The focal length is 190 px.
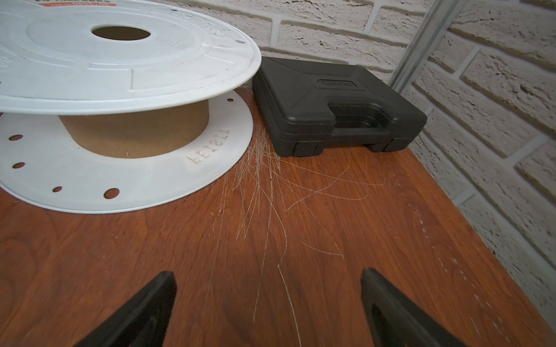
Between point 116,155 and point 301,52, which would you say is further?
point 301,52

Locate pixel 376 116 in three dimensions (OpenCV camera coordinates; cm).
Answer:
(16.0, -7.6, 29.2)

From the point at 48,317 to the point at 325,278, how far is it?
7.85 inches

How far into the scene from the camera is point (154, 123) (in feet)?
0.642

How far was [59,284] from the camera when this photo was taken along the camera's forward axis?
14.1 centimetres

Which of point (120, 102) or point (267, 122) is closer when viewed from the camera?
point (120, 102)

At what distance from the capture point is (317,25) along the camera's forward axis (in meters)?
0.379

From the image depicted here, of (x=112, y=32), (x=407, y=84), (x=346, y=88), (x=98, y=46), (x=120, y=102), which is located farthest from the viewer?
(x=407, y=84)

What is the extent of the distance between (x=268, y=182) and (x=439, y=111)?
0.350 metres

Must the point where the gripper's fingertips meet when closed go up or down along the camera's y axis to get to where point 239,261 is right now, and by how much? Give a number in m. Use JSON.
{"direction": "down", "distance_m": 0.022}

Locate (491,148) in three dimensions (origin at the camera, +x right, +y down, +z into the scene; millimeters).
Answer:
(323, -30, 282)

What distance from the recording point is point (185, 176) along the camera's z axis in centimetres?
21.4

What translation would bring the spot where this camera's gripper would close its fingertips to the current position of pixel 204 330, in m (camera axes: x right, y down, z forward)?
(-0.046, 0.053, 0.040)

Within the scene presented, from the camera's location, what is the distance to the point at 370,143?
11.19 inches

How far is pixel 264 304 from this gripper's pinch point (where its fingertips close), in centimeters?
7.2

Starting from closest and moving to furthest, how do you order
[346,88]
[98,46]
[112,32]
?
1. [98,46]
2. [112,32]
3. [346,88]

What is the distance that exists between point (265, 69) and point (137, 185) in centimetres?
22.3

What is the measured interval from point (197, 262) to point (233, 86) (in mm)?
141

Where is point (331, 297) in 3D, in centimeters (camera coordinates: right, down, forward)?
(5.1, 9.7, 16.0)

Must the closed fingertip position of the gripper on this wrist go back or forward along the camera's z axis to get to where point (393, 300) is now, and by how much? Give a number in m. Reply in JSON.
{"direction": "back", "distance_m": 0.024}

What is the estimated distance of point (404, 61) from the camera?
0.393 metres

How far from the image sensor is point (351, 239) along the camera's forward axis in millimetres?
197

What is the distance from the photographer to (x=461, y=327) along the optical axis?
160mm

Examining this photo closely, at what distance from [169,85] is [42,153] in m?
0.181

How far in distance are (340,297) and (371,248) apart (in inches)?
2.37

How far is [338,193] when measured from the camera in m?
0.233
